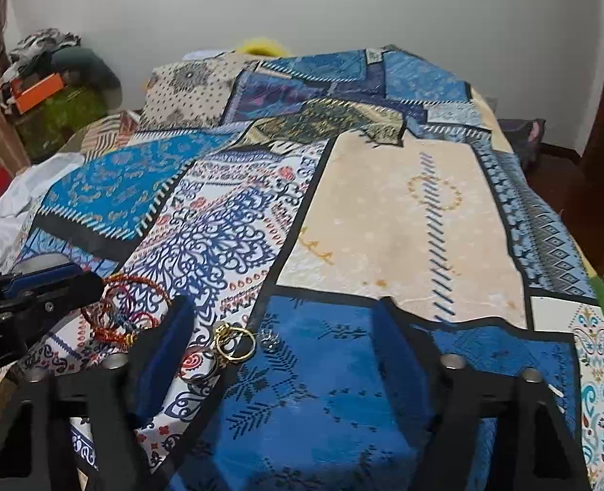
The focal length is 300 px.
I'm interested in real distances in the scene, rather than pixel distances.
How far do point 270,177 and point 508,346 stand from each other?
0.205 m

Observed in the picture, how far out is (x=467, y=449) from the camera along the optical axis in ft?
0.151

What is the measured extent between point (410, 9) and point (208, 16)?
3.168ft

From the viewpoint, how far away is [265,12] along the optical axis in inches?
41.64

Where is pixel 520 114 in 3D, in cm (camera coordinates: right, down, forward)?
(129.5, -72.2, 125.7)

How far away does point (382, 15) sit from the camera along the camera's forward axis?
102.3 cm

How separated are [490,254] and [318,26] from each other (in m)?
1.364

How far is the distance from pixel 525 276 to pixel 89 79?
187.5cm

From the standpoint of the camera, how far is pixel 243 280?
6.73 inches

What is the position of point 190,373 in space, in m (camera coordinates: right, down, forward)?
(-0.053, 0.063, 0.128)

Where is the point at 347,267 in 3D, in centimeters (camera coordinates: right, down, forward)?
(2.7, 1.3, 17.4)

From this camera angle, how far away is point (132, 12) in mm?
999

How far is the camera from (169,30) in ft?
3.624

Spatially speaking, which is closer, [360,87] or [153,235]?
[153,235]

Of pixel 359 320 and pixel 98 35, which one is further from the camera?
pixel 98 35

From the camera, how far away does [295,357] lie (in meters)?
0.130

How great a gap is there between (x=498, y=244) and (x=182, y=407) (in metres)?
0.234

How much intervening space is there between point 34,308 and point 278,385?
0.114 metres

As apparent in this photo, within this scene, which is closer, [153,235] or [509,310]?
[509,310]

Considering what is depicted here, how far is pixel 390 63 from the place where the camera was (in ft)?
1.986

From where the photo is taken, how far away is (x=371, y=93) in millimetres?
556

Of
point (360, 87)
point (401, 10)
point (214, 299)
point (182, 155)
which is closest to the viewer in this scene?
point (214, 299)

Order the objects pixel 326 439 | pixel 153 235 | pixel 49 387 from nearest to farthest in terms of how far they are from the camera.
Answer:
pixel 49 387, pixel 326 439, pixel 153 235
